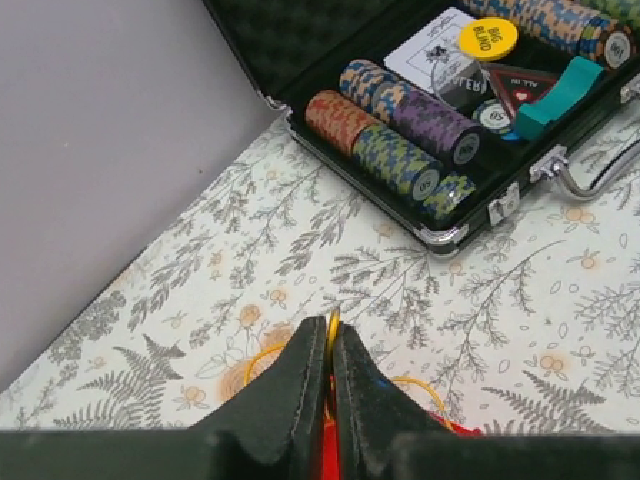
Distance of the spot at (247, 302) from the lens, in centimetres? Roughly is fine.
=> 45cm
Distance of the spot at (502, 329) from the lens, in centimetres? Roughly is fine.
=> 37cm
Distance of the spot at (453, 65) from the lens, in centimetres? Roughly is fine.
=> 49cm
